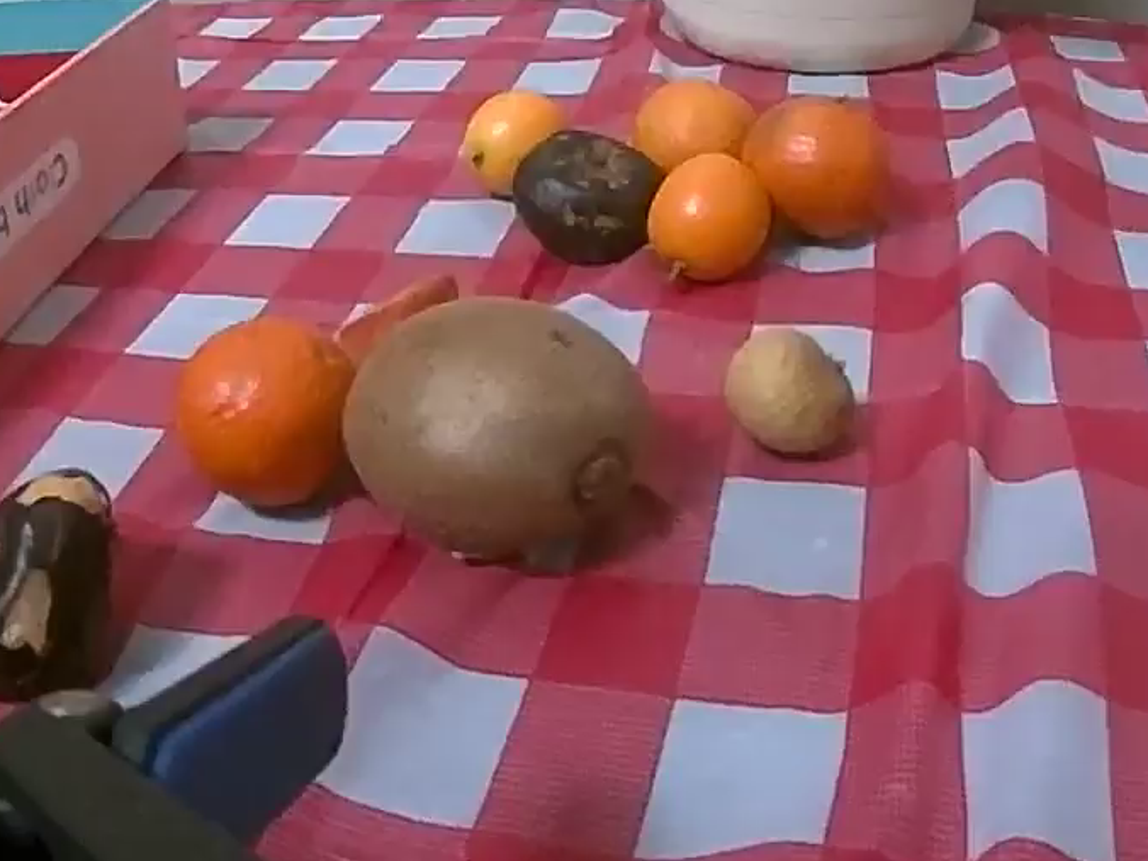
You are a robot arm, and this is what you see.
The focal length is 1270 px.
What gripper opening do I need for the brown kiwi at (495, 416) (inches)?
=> ~2.2 inches
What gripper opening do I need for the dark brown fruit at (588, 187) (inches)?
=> ~1.5 inches
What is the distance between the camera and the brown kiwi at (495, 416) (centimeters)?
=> ~22.2 centimeters
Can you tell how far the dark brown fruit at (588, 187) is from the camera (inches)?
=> ~13.2 inches
